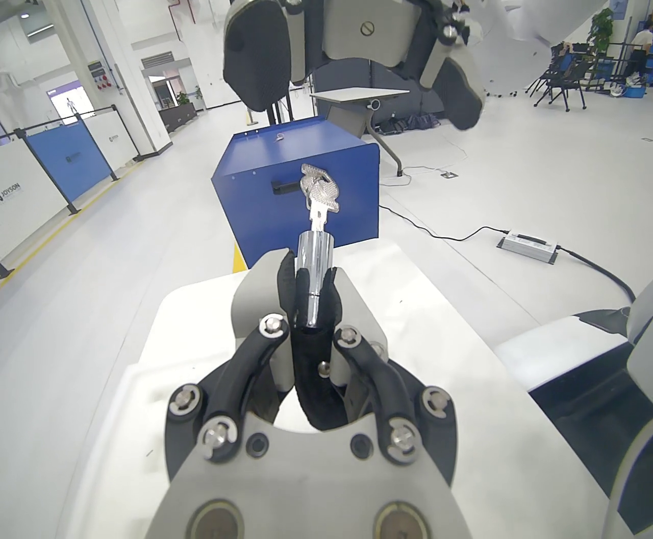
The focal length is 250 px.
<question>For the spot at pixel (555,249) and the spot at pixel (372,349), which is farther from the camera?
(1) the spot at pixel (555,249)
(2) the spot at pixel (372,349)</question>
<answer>1</answer>
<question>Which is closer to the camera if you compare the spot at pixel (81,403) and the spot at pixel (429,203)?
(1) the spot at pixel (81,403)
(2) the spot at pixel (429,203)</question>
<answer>1</answer>
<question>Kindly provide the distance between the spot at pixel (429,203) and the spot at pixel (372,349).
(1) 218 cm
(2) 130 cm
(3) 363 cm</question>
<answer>1</answer>
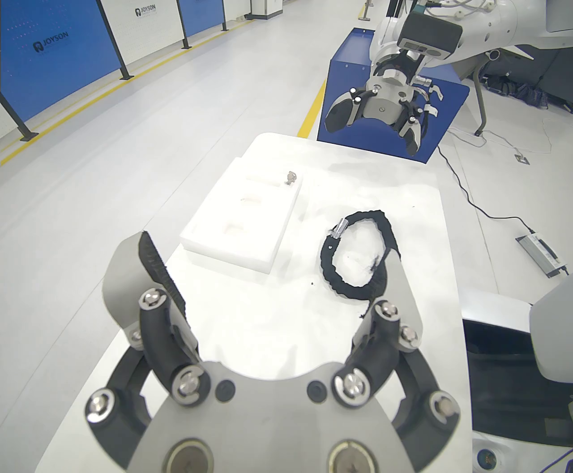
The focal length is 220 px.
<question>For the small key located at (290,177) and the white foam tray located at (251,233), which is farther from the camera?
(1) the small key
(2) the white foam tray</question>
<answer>1</answer>
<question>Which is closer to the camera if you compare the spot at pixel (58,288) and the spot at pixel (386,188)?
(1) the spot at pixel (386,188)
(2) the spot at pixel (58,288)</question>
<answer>1</answer>
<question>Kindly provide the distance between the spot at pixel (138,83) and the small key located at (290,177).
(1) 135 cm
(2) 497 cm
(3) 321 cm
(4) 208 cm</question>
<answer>3</answer>
